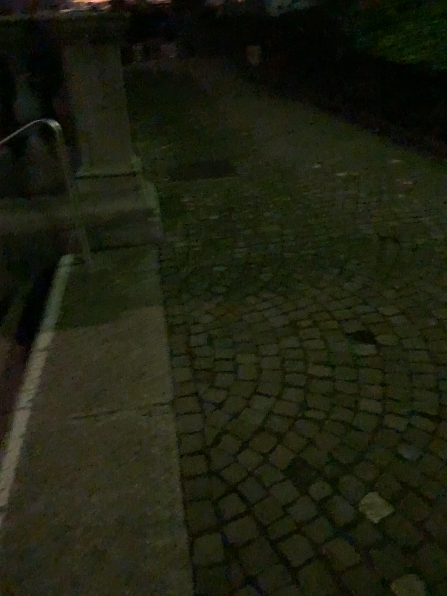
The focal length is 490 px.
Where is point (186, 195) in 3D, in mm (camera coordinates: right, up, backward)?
(-322, 852, -4371)

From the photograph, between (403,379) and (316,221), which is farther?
(316,221)

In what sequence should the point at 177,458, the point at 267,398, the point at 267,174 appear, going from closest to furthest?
the point at 177,458, the point at 267,398, the point at 267,174

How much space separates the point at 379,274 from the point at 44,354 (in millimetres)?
1901

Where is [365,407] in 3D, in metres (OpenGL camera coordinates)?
(0.57, -0.46, -1.96)

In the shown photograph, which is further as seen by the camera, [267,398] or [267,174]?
[267,174]

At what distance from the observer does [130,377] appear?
219cm

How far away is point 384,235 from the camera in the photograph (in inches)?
133

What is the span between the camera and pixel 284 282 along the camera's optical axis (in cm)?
292

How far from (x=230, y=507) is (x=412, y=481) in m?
0.61

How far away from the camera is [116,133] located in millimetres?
3283

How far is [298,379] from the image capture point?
7.04 feet

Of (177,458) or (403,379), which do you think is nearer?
(177,458)

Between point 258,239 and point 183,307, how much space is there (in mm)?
1006

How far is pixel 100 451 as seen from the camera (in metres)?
1.81

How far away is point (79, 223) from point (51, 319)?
933mm

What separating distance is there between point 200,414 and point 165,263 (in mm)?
1432

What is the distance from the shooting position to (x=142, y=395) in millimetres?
2080

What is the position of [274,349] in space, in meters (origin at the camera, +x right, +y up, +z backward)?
(0.25, -0.28, -2.35)

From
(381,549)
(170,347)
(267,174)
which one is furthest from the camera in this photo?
(267,174)

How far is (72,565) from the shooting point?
4.71 ft

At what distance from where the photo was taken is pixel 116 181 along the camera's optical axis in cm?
339

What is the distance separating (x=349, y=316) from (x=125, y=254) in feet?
5.19
